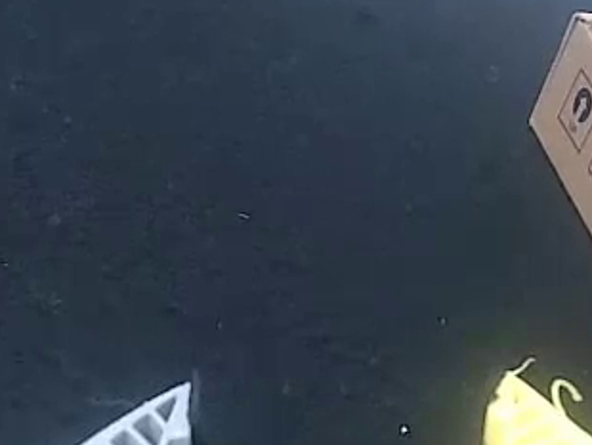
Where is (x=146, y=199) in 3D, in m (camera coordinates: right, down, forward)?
(-0.050, -0.008, 0.289)

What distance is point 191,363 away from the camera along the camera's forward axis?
0.244 metres

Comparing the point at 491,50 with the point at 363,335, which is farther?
the point at 491,50

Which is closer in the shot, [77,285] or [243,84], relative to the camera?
[77,285]

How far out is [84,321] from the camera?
0.249m

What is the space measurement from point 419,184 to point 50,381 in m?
0.152

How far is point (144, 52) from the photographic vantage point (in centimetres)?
34.8

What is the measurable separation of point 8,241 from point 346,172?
12.0 cm

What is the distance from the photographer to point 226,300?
263mm

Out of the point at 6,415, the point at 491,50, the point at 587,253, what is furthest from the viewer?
the point at 491,50

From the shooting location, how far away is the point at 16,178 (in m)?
0.285

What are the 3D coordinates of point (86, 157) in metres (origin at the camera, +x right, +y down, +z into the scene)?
(-0.072, -0.022, 0.299)

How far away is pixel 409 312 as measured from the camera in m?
0.273

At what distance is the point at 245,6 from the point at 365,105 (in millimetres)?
79

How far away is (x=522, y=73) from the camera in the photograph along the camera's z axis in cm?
38.6

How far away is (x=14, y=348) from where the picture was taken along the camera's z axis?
238mm

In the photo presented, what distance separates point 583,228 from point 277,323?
127 millimetres

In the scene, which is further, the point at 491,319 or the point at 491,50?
the point at 491,50

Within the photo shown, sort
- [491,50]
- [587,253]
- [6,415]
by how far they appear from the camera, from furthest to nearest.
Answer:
[491,50] > [587,253] > [6,415]

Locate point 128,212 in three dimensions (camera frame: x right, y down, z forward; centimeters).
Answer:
(-5.4, -0.3, 28.3)

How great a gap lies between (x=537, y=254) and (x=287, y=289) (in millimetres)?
93

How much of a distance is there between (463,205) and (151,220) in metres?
0.112

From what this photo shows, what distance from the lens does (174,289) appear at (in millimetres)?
263
